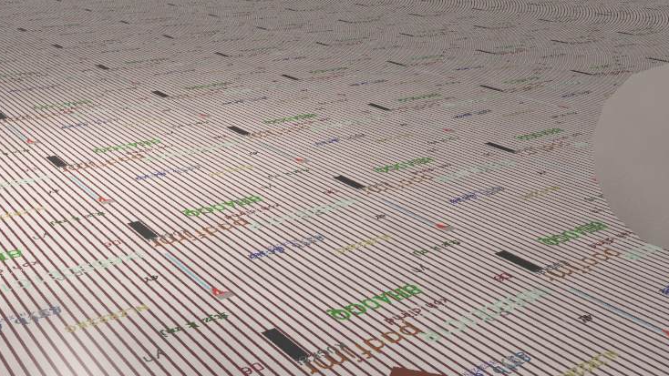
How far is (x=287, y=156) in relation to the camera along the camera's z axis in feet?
4.385

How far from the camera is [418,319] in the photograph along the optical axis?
2.721 ft

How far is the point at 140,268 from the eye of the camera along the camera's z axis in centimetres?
92.6

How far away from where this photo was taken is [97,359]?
2.439 feet

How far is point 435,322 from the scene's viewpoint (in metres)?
0.823

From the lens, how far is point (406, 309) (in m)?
0.847

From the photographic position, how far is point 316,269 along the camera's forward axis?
93.2 cm

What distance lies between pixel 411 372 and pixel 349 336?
8.7 cm

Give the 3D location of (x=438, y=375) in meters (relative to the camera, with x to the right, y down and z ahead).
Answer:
(0.095, 0.171, 0.726)

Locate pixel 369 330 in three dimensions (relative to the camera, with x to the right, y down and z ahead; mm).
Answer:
(36, 144, 806)

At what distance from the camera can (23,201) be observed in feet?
3.654

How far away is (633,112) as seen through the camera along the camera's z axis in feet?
1.212

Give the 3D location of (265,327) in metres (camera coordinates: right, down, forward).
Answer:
(-0.070, 0.142, 0.806)
